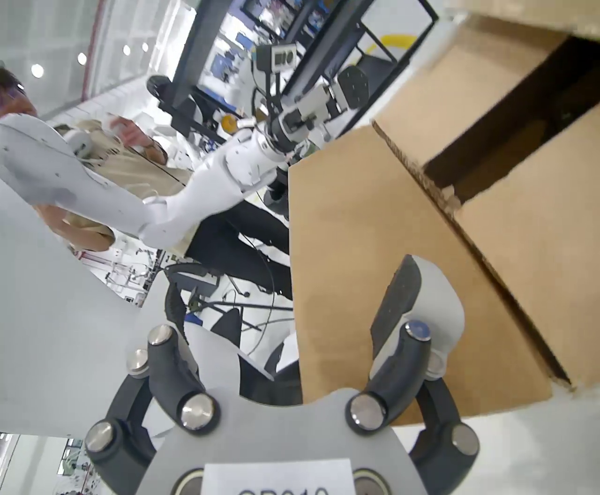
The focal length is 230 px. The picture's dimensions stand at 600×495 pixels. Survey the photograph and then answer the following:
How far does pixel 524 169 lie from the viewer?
12.9cm

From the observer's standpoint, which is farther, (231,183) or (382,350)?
(231,183)

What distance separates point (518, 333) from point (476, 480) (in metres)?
0.218

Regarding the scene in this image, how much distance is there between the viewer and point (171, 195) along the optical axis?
0.740 meters

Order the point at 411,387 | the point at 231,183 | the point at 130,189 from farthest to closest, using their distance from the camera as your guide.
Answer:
the point at 130,189, the point at 231,183, the point at 411,387

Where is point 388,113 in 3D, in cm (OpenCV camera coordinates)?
(11.0, -15.4, 26.4)

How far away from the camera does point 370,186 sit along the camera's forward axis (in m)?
0.219

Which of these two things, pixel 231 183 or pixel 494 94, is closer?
pixel 494 94

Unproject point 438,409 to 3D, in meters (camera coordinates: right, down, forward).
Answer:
(0.046, 0.054, 0.070)

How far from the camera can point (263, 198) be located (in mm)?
1648

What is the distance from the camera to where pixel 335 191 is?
0.784 feet

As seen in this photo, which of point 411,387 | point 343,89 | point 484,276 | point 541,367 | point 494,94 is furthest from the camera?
point 343,89

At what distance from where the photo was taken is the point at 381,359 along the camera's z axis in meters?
0.077

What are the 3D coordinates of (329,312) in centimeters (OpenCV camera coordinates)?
(2.4, 5.2, 17.0)

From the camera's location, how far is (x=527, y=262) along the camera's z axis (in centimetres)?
11.3

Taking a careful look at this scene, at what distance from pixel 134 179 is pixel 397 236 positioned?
2.725 ft

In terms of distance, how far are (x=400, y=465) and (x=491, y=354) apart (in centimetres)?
9.9

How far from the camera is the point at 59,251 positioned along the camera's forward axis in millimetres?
278

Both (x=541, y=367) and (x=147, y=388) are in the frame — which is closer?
(x=147, y=388)

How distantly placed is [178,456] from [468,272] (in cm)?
16.2

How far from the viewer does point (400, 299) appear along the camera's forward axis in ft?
0.283

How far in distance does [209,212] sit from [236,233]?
0.334 m

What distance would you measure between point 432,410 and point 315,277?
12.6 cm
